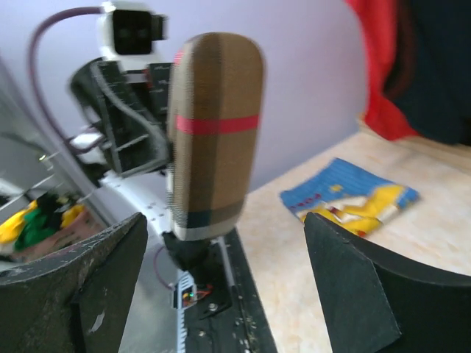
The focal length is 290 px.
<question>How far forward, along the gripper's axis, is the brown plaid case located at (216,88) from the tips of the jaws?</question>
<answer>2.7 inches</answer>
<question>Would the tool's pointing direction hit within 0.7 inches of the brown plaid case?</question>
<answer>nope</answer>
